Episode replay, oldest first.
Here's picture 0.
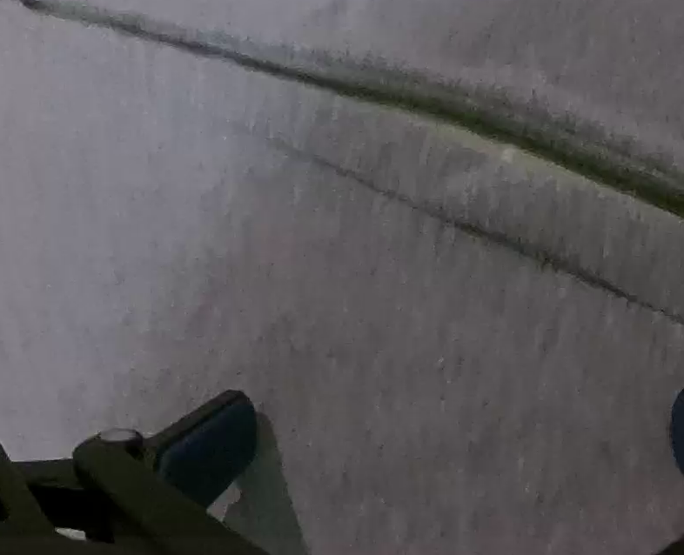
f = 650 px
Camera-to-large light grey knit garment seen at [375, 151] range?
approx. 7.6 in
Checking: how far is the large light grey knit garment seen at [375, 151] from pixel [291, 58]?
approx. 2.1 in
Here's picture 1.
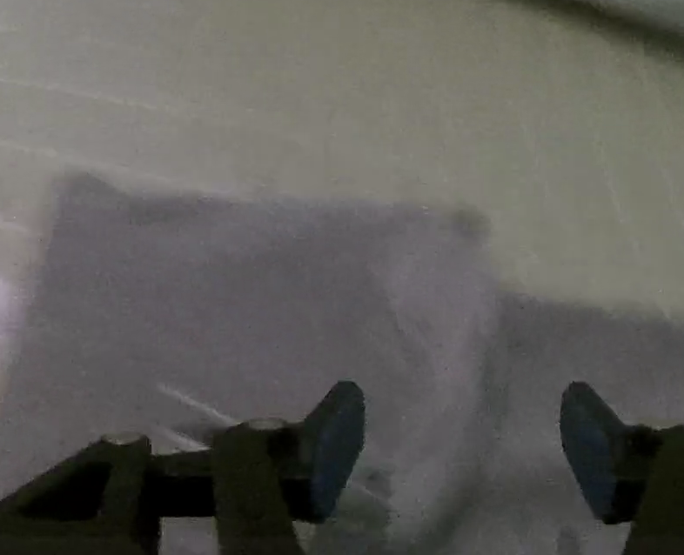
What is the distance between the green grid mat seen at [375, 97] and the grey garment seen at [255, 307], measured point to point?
approx. 5.5 in
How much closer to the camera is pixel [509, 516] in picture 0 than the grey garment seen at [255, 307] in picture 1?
3.9 in
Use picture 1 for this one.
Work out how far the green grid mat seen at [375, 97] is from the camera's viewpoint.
approx. 12.7 in
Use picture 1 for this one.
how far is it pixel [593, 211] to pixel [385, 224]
approx. 4.2 in
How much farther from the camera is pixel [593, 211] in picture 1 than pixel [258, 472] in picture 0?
5.6 in
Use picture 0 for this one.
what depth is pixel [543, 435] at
approx. 5.7 in
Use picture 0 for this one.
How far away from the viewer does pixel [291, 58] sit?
approx. 8.6 in
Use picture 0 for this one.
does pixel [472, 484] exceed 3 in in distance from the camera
yes
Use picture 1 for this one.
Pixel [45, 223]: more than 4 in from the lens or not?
yes
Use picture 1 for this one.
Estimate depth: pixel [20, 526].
approx. 2.9 in
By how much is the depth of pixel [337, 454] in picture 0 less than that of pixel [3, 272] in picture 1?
2.9 in
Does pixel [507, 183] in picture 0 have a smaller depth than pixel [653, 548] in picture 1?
no
